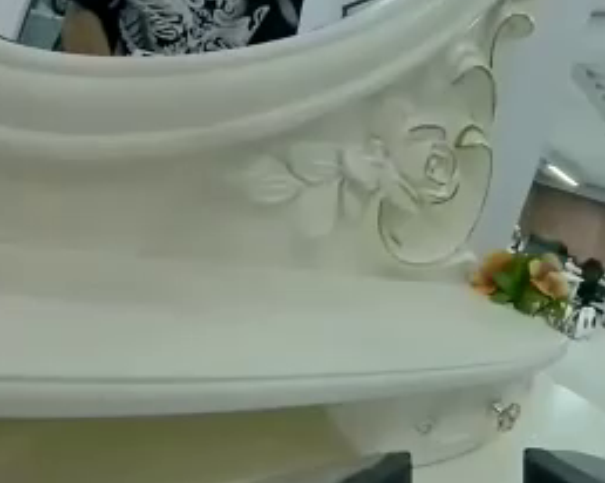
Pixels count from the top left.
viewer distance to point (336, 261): 27.1 cm
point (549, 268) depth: 31.0 cm
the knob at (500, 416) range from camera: 20.5 cm
